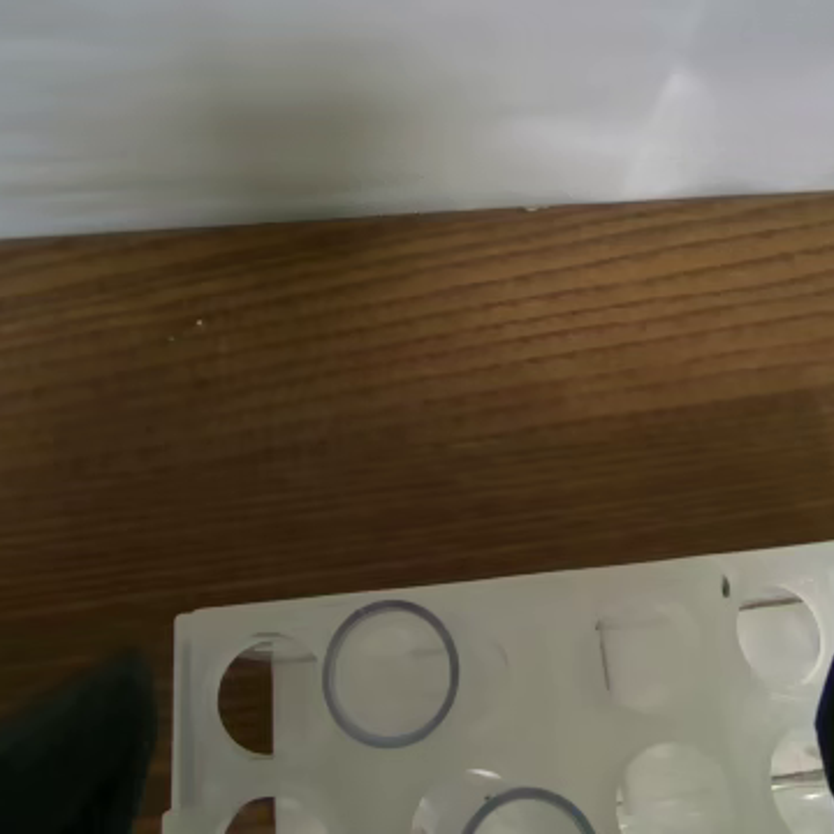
- how far forward along the gripper's pointing direction is the white perforated plastic rack at (573, 703) relative to the finger tips
- about 2.3 centimeters
- Would the tool's pointing direction hit within 1 centimeter of the white perforated plastic rack at (573, 703)?
- no
